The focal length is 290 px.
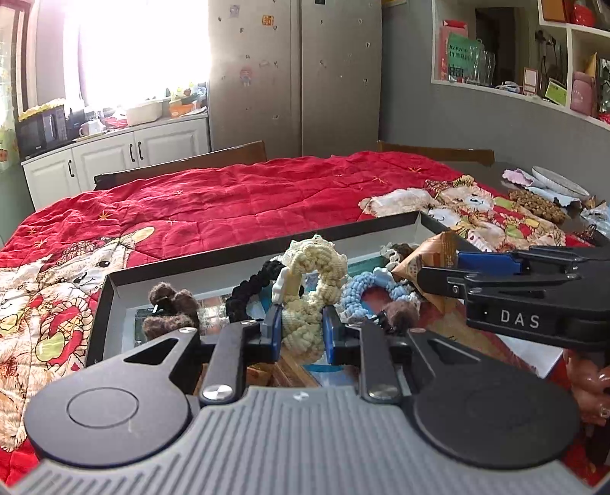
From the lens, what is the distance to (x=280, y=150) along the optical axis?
4.445 feet

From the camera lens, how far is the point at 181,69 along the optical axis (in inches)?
63.25

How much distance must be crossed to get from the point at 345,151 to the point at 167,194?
1.20 metres

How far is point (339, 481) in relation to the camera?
0.04m

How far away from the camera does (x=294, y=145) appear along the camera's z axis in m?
1.36

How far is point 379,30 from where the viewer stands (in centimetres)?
117.4

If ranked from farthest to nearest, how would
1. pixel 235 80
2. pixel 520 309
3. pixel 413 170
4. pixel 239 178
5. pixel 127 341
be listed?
pixel 235 80 > pixel 413 170 > pixel 239 178 > pixel 127 341 > pixel 520 309

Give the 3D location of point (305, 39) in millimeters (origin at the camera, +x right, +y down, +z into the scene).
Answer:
(14, -973, 1110)

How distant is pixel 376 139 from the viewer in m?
1.49

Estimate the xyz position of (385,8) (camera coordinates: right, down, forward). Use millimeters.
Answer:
(476, -1335, 1157)

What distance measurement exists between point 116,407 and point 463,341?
0.704 ft

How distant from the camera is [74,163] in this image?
4.177ft

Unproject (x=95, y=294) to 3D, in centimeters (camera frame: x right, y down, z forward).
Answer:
(-20.8, 5.3, 22.8)

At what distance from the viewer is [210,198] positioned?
407 mm

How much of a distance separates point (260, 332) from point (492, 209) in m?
0.45

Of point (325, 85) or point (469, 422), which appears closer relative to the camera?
point (469, 422)

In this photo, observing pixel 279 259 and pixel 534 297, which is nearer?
pixel 534 297

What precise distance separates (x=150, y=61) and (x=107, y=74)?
35.5 cm

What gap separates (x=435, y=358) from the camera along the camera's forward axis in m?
0.07

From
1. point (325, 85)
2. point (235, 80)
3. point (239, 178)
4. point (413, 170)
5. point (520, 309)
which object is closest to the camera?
point (520, 309)

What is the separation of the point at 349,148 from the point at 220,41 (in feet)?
2.84

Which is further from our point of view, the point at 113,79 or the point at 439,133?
the point at 113,79

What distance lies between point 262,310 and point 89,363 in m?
0.13
